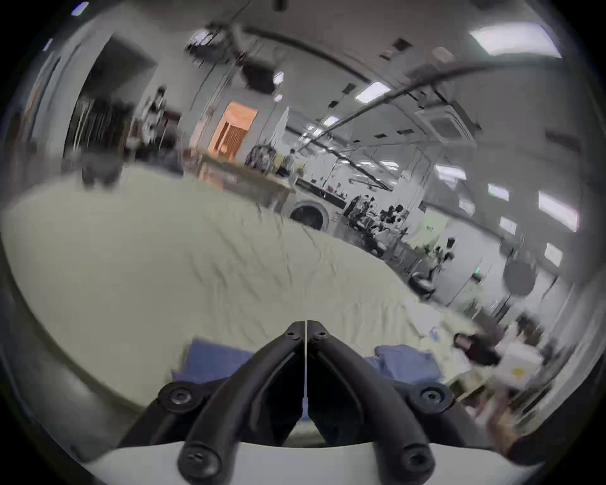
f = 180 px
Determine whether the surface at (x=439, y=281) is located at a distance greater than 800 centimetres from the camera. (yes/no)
No.

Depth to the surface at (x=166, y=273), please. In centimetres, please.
About 30 centimetres.

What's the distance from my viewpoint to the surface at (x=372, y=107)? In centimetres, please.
About 380 centimetres.

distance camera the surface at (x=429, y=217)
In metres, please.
About 4.90 metres.

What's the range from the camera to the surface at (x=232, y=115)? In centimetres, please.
About 498 centimetres.

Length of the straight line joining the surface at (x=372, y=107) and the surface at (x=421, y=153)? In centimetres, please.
About 337 centimetres.

